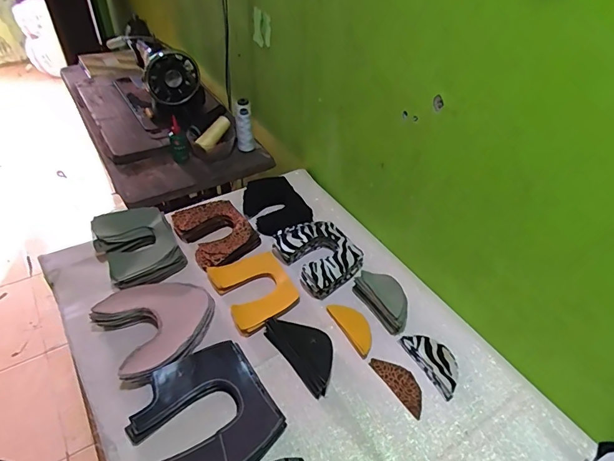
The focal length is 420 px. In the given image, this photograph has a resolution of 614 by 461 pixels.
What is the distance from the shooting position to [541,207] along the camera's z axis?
22.32 inches

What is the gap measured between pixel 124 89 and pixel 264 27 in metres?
0.683

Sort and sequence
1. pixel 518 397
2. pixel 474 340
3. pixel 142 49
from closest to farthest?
pixel 518 397, pixel 474 340, pixel 142 49

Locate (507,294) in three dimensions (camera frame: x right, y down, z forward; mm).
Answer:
(309, 99, 647)

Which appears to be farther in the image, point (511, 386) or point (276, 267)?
point (276, 267)

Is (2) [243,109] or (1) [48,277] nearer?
(1) [48,277]

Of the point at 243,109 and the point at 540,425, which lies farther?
the point at 243,109

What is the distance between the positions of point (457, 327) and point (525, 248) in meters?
0.219

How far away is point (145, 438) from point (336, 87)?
0.712 m

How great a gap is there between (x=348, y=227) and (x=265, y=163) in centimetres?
35.9

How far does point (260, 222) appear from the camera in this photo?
0.940 m

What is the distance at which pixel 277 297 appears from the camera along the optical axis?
0.756m

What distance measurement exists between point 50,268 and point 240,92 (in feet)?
2.368

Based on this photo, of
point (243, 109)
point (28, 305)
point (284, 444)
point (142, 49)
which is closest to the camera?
point (284, 444)

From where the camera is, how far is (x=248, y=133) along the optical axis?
1.119 m

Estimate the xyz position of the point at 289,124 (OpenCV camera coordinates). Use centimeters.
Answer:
(-4.6, -27.5, 109.2)

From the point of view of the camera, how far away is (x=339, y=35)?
30.96 inches

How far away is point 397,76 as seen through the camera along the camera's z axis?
704 mm

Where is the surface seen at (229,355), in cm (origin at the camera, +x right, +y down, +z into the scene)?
(-12.0, 19.4, 64.9)

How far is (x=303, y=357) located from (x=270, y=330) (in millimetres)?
79

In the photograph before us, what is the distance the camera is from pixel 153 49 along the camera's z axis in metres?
1.183

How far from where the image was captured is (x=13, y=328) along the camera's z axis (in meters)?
1.590

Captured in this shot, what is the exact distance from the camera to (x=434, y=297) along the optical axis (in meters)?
0.796
